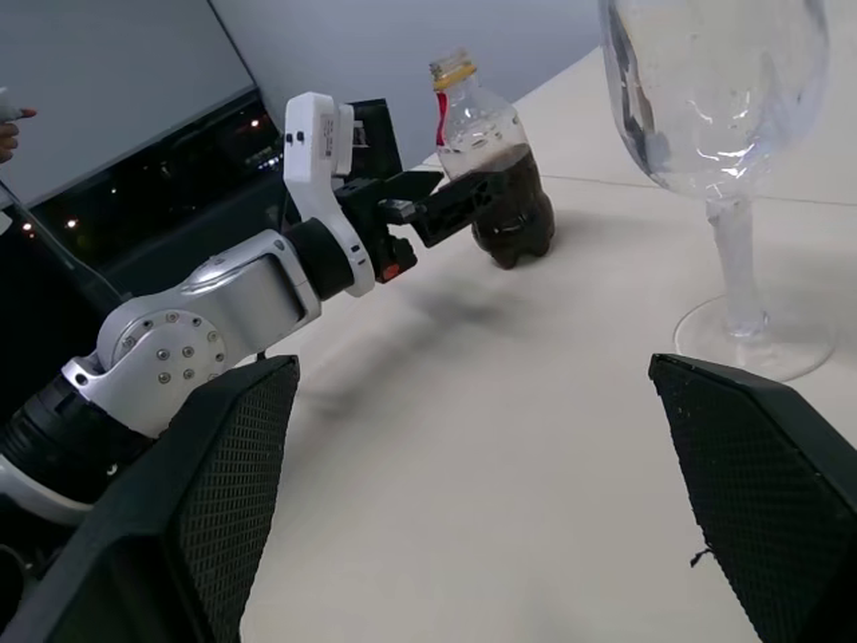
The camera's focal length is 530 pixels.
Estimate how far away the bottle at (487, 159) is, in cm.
36.2
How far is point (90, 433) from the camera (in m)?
0.251
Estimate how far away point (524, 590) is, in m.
0.205
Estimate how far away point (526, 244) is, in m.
0.385
